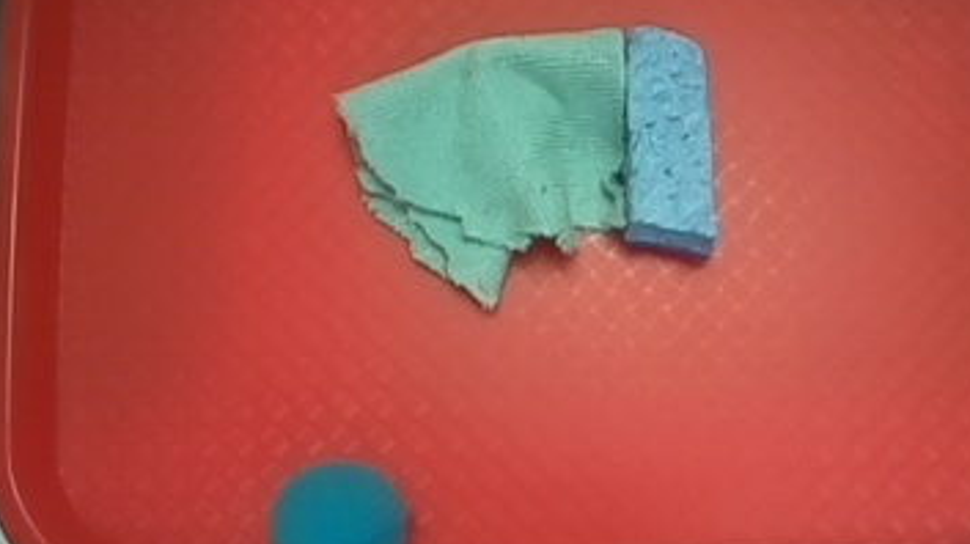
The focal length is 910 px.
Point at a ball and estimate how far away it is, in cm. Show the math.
Position in the image: (339, 531)
Opposite edges: (270, 531), (408, 531)
Apparent size = 408 - 270 = 138 px
True size: about 4.2 cm
Depth = focal length * true size / apparent size = 910 * 4.2 / 138 = 27.7 cm
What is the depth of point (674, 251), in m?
0.31
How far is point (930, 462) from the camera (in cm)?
30.1
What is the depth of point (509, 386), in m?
0.30
